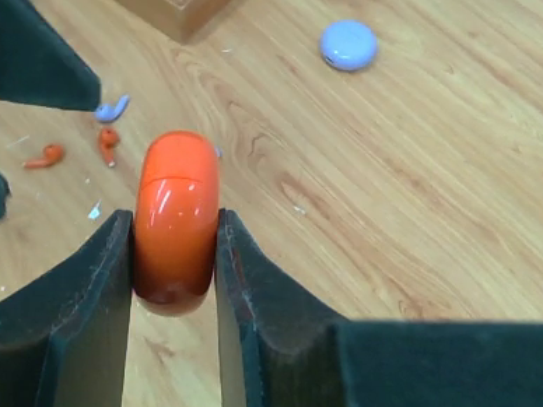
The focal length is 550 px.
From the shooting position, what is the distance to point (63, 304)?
0.271ft

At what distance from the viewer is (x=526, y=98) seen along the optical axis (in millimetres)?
507

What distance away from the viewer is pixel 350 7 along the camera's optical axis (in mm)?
526

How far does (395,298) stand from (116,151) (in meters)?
0.243

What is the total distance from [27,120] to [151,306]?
0.361m

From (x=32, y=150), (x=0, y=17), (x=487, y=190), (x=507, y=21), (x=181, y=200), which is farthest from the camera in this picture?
(x=507, y=21)

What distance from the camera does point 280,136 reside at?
46.0 cm

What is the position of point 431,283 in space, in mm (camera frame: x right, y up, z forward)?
(117, -58, 428)

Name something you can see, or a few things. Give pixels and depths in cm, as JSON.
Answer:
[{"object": "orange-red earbuds", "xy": [46, 157], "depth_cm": 41.8}, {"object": "orange-red charging case", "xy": [178, 199], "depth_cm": 12.4}]

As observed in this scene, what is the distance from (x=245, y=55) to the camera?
48.8cm

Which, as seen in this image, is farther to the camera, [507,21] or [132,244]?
[507,21]

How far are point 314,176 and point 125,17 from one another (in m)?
0.233

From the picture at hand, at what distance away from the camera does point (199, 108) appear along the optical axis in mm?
461

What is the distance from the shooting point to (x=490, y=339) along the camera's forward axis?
0.037 meters

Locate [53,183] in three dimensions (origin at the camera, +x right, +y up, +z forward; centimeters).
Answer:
(-17.3, 1.5, 41.6)

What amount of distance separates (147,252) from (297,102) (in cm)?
36.8

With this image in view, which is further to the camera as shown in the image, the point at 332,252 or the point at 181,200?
the point at 332,252

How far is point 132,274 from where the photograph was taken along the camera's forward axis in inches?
5.13
